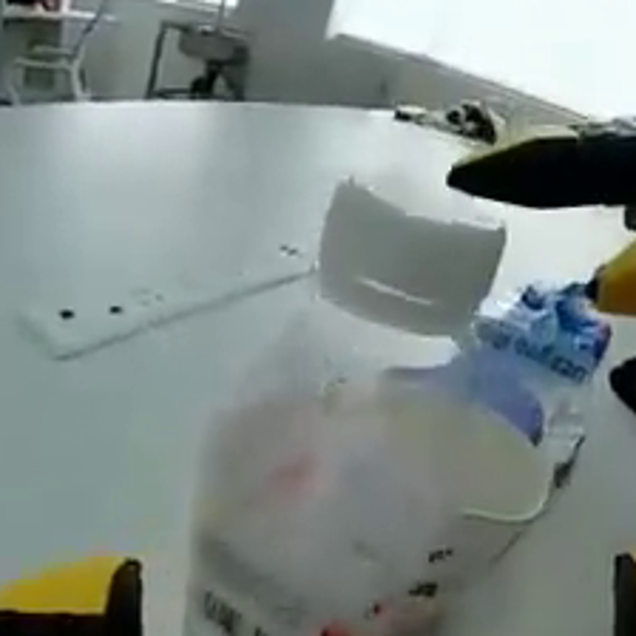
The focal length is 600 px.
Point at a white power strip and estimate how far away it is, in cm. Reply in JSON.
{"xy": [86, 322], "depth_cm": 33.9}
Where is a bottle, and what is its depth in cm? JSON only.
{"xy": [325, 484], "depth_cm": 10.7}
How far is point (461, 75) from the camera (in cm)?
249.1
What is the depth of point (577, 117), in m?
2.304
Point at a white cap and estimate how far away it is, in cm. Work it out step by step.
Location: (407, 271)
Edge pixels: (322, 238), (487, 289)
Apparent size = sqrt((487 - 322)**2 + (289 - 238)**2) = 173 px
Actual size ~ 3.0 cm
Distance = focal length * actual size / apparent size = 600 * 3.0 / 173 = 10.4 cm
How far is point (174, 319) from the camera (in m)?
0.374
